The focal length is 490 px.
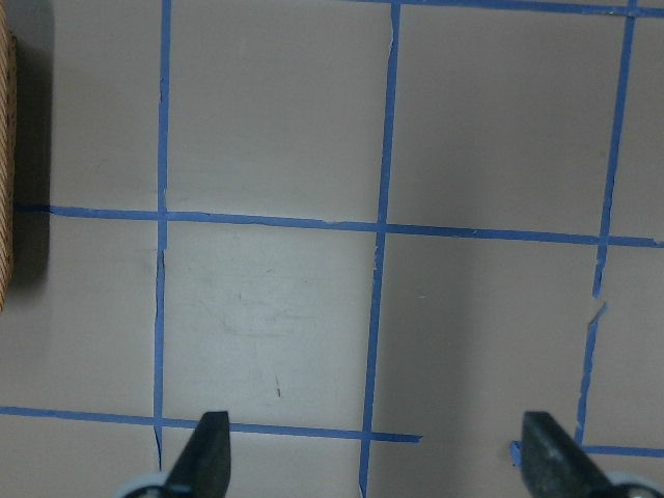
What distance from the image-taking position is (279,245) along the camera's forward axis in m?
0.519

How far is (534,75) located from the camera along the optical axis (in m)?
0.485

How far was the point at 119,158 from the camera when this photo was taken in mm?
507

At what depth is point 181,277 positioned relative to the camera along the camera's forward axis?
0.526 metres

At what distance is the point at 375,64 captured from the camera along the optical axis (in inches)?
19.16

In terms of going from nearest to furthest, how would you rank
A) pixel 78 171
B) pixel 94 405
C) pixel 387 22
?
pixel 387 22, pixel 78 171, pixel 94 405

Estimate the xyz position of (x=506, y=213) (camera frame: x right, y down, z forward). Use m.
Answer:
(0.175, -0.036, 0.510)

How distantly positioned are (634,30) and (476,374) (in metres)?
0.385

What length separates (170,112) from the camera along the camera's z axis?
19.63 inches

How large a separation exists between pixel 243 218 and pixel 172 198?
7.7 cm

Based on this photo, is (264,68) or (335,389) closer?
(264,68)

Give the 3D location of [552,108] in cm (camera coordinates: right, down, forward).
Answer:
(21.4, -14.1, 49.0)

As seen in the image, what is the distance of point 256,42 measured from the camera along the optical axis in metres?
0.485

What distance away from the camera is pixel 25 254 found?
20.64 inches

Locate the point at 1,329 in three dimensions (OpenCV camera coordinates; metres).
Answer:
(-0.378, 0.091, 0.538)

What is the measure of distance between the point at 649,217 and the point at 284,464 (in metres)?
0.483

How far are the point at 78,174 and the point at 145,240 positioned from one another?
0.097m

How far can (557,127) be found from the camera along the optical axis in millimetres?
494

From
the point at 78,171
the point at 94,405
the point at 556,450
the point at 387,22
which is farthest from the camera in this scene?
the point at 94,405

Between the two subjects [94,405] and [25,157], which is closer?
[25,157]

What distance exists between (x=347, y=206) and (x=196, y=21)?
23.8 centimetres

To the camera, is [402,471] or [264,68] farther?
[402,471]

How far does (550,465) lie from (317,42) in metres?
0.449
